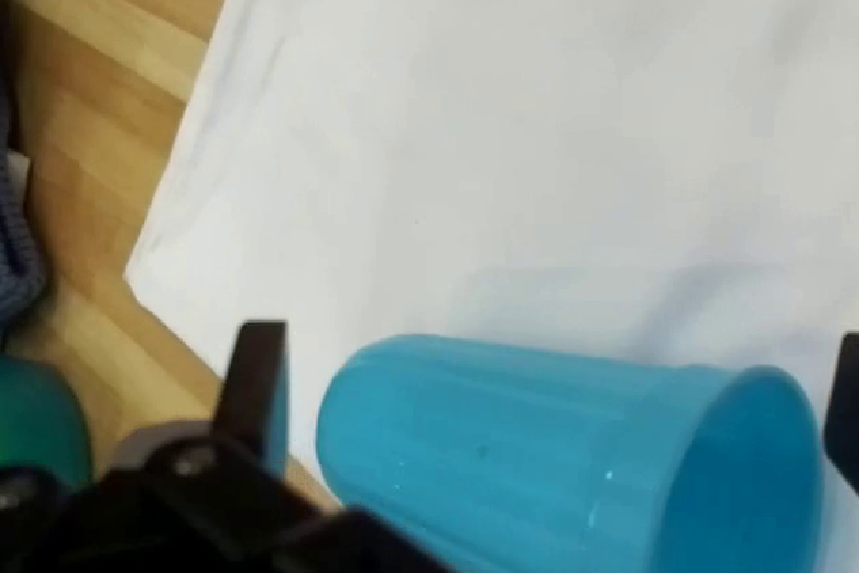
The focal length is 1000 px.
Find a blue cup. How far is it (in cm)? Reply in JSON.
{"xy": [517, 454], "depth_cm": 23.1}
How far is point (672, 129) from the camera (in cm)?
27.2
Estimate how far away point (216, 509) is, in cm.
10.3
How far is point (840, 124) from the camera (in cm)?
24.3
